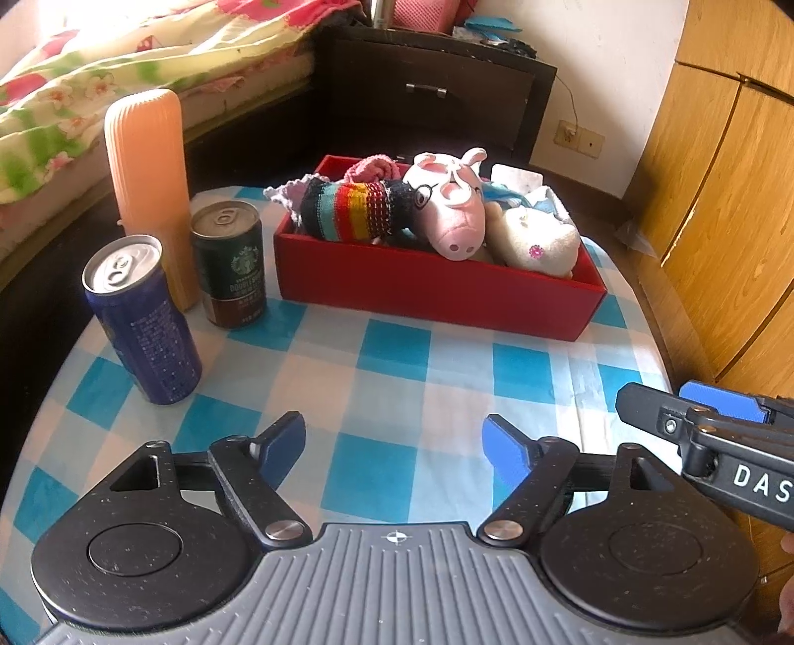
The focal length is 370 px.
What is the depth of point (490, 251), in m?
0.287
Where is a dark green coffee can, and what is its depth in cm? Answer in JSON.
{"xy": [229, 263], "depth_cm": 23.8}
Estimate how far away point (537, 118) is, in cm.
68.3
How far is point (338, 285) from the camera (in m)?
0.304
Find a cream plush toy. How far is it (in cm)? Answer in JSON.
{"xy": [539, 240], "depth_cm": 25.8}
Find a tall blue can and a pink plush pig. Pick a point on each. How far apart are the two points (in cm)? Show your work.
Tall blue can: at (142, 317), depth: about 17.0 cm
Pink plush pig: at (449, 208), depth: about 25.5 cm
Gap in the image plane: about 19.6 cm
Depth gap = 25.5 - 17.0 = 8.5 cm
Total distance = sqrt(gap in the image plane^2 + depth gap^2) = sqrt(19.6^2 + 8.5^2) = 21.4 cm
